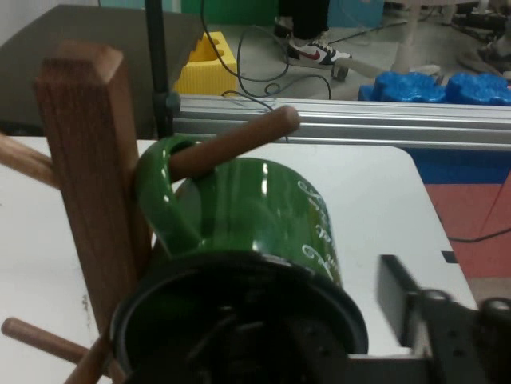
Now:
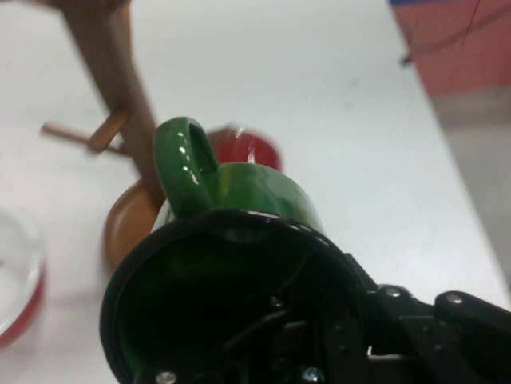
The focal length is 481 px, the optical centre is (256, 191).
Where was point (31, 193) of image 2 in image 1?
out of view
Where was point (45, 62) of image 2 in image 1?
[43, 208]
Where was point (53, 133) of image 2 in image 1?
[15, 335]
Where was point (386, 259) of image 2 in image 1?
out of view
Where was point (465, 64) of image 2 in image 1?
[481, 253]
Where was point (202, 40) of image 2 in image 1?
hidden
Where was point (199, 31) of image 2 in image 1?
hidden
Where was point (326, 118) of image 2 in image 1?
hidden
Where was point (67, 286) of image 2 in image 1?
out of view
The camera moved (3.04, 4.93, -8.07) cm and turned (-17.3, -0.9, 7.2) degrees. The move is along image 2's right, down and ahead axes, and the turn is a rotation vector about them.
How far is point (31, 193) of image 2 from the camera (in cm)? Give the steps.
Same point in image 1: out of view, so can't triangulate
Depth by eye ≈ 51.9 cm
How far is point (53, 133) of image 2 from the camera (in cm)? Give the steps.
Same point in image 1: (15, 335)
Lens distortion: small
Corrected for the turn = (15, 335) rotated by (17.3, 0.9, -7.2) degrees = (46, 212)
Shift in y = 212 - 133 = 79 px
Pixels from centre = 212 - 191 = 21 px
Depth = (focal length · move down - pixels from centre · move ahead) / shift = (481 · 4.93 - 21 · (-8.07)) / 79 = (2371.33 - (-169.47)) / 79 = 2540.8 / 79 = 32.2 cm
